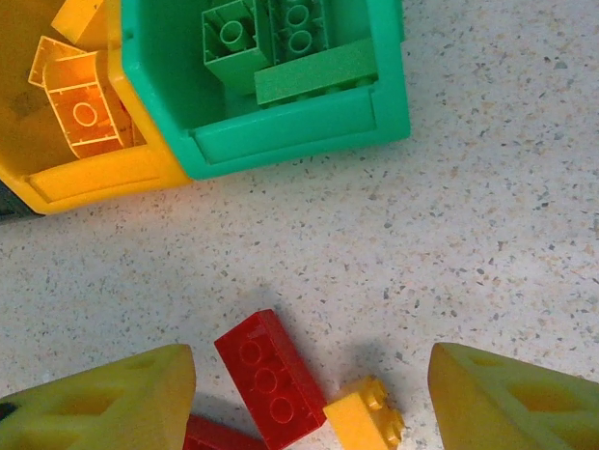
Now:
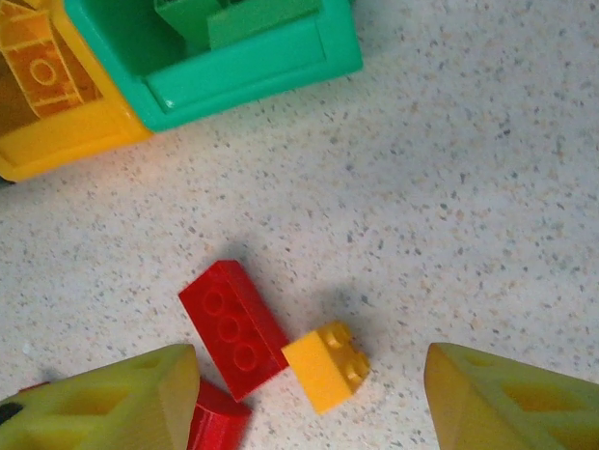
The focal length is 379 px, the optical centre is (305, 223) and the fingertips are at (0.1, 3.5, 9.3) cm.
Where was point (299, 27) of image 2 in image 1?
[352, 96]
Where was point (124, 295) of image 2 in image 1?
[152, 333]
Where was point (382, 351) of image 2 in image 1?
[415, 409]
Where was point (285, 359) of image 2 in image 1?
[323, 413]
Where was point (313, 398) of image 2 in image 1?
out of view
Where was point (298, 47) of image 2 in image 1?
[350, 115]
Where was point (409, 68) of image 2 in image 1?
[450, 132]
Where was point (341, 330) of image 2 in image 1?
[378, 388]
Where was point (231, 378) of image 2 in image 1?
[267, 429]
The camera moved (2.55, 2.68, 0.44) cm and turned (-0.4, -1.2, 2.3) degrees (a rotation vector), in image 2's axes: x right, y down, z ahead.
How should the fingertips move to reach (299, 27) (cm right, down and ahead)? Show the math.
In image 1: (352, 96)
Lens distortion: small
Corrected for the turn = (352, 96) rotated by (0.4, 1.2, -2.3) degrees = (355, 91)
Shift in y = 91 - 27 = 64 px
Pixels from centre = 91 - 223 = -132 px
Depth = (focal length · move down - pixels from centre · move ahead) / shift = (379 · 2.68 - (-132) · 0.44) / 64 = (1015.72 - (-58.08)) / 64 = 1073.8 / 64 = 16.8 cm
Right of the camera = (x - centre x) · depth / focal length = (299 - 305) · 16.8 / 379 = -0.3 cm
Down from the camera = (y - centre y) · depth / focal length = (27 - 223) · 16.8 / 379 = -8.7 cm
From the fingertips = (right, down, depth) - fingertips = (-0.3, -8.7, 16.8) - (0.1, 3.5, 9.3) = (-0.4, -12.2, 7.5) cm
If I closed now, would that point be between the fingertips? no
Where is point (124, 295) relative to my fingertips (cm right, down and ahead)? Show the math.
In image 1: (152, 333)
Lens distortion: small
Corrected for the turn = (152, 333) rotated by (0.4, 1.2, -2.3) degrees = (166, 335)
Shift in x = 166 - 124 = 42 px
Pixels from centre = 166 - 305 = -139 px
Depth = (focal length · move right - pixels from centre · move ahead) / shift = (379 · 2.55 - (-139) · 0.44) / 42 = (966.45 - (-61.16)) / 42 = 1027.61 / 42 = 24.5 cm
Right of the camera ≈ -11.8 cm
Down from the camera ≈ 4.8 cm
From the fingertips = (right, down, depth) - fingertips = (-11.8, 4.8, 24.5) - (0.1, 3.5, 9.3) = (-11.9, 1.3, 15.2) cm
If I closed now, would that point be between the fingertips? no
